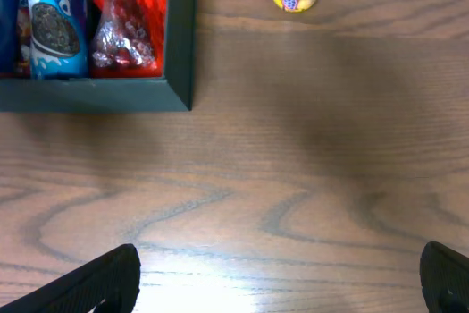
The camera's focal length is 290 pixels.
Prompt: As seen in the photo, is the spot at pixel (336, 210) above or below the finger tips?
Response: Above

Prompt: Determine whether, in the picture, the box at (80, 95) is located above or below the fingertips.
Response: Above

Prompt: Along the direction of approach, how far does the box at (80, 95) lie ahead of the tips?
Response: 18.4 cm

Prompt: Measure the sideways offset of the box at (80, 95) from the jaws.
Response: Left 17.5 cm

